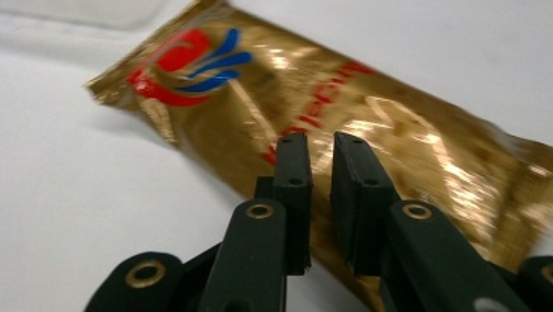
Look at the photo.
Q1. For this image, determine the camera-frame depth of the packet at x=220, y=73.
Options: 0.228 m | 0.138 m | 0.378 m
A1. 0.138 m

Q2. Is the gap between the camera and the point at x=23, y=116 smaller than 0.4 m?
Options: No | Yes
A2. Yes

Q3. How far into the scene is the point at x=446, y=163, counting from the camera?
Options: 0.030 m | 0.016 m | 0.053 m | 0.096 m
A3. 0.096 m

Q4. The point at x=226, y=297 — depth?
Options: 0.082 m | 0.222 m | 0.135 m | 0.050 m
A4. 0.050 m

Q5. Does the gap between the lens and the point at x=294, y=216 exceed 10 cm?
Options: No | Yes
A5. No

